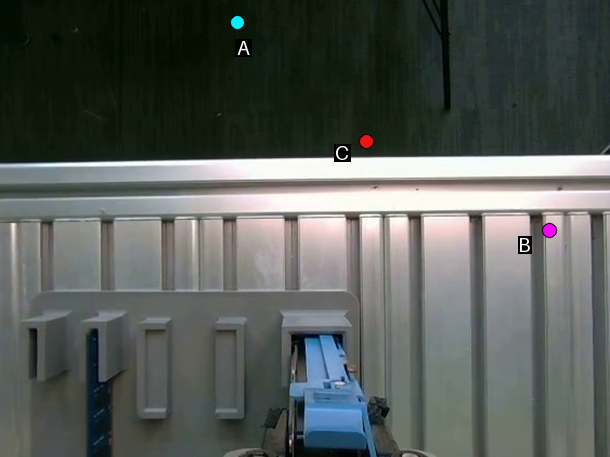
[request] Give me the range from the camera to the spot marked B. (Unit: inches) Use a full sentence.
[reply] The estimated depth of the spot marked B from the camera is 11.1 inches.
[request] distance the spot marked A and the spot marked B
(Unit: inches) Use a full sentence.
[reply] Measured in 3D, the distance from the spot marked A to the spot marked B is 41.0 inches.
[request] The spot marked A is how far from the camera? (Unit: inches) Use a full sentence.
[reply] The distance from the camera to the spot marked A is 43.9 inches.
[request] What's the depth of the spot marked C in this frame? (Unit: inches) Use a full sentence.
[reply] The range from the camera to the spot marked C is 43.3 inches.
